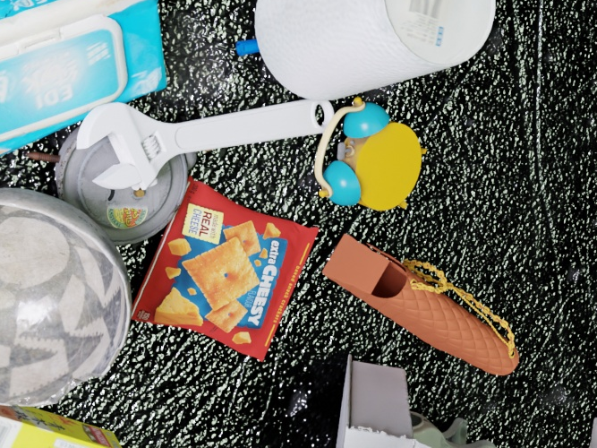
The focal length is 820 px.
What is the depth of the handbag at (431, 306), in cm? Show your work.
Endpoints: (336, 245), (517, 364)
Actual size ≈ 20.7 cm
Size in pixels = √((517 - 336)² + (364 - 245)²) = 217 px
Distance = focal length · actual size / size in pixels = 820 · 20.7 / 217 = 78.2 cm
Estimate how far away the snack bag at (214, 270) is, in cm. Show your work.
Endpoints: (200, 181), (144, 322)
Actual size ≈ 13.2 cm
Size in pixels = √((200 - 144)² + (322 - 181)²) = 152 px
Distance = focal length · actual size / size in pixels = 820 · 13.2 / 152 = 71.2 cm
